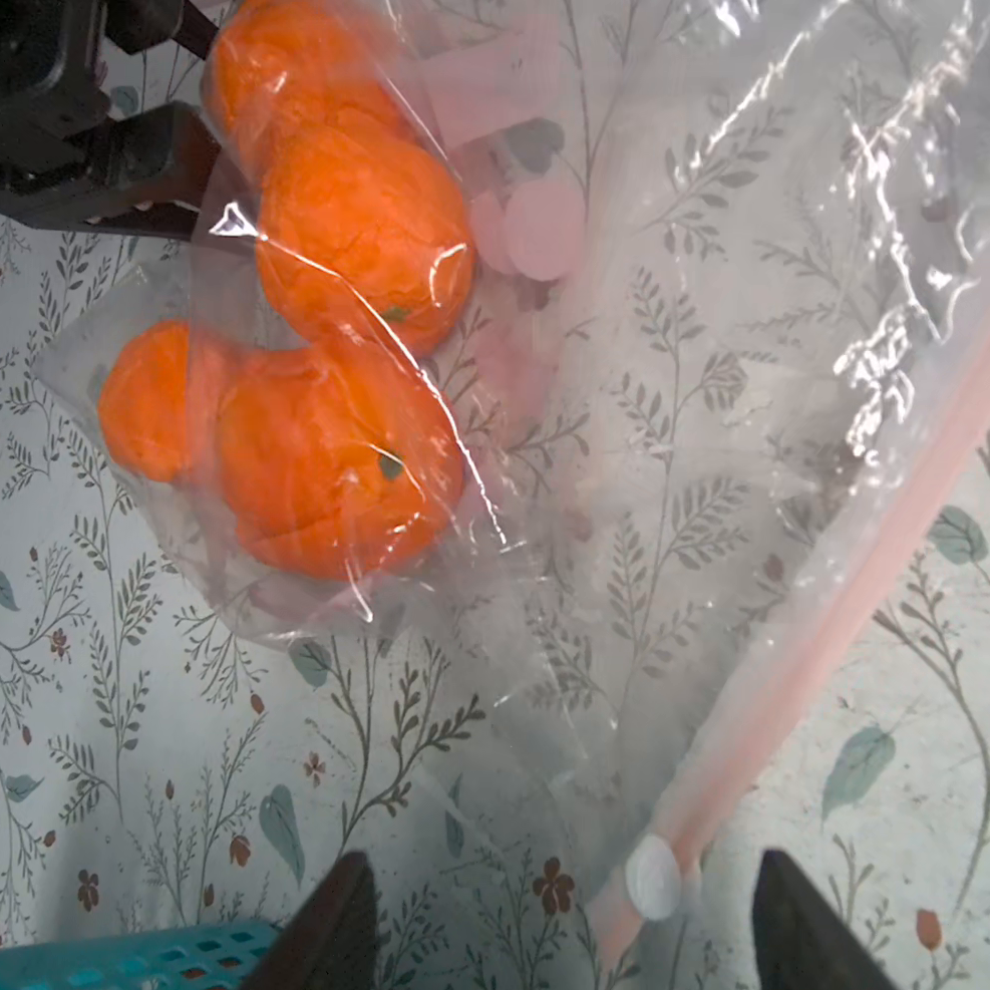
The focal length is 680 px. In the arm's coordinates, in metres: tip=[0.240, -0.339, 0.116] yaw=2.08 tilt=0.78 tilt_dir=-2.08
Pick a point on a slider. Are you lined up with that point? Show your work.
Slider: at (655, 876)
Where the gripper would land if it went straight down: (731, 759)
Error right in the image ≈ -0.023 m
Error up in the image ≈ -0.032 m
Image right, in the arm's axes = (cos(yaw), sin(yaw)) = (cos(2.08), sin(2.08)) = (-0.487, 0.873)
Image up, in the arm's axes = (-sin(yaw), cos(yaw)) = (-0.873, -0.487)
Move = error right · image right + error up · image up = -0.023 · (-0.487, 0.873) + (-0.032) · (-0.873, -0.487) = (0.039, -0.004) m
New position = tip + move = (0.240, -0.339) + (0.039, -0.004) = (0.279, -0.343) m
Length of the move = √(0.039² + (-0.004)²) = 0.039 m
Lined up (within 0.02 m)? 0.039 ≥ 0.02, so no
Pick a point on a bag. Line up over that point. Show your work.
Bag: at (795, 266)
Where the gripper would land if it went straight down: (731, 759)
Error right in the image ≈ 0.025 m
Error up in the image ≈ 0.127 m
Image right, in the arm's axes = (cos(yaw), sin(yaw)) = (cos(2.08), sin(2.08)) = (-0.487, 0.873)
Image up, in the arm's axes = (-sin(yaw), cos(yaw)) = (-0.873, -0.487)
Move = error right · image right + error up · image up = 0.025 · (-0.487, 0.873) + 0.127 · (-0.873, -0.487) = (-0.123, -0.040) m
New position = tip + move = (0.240, -0.339) + (-0.123, -0.040) = (0.117, -0.379) m
Length of the move = √((-0.123)² + (-0.040)²) = 0.129 m
Lined up before the move (within 0.02 m)? 0.129 ≥ 0.02, so no
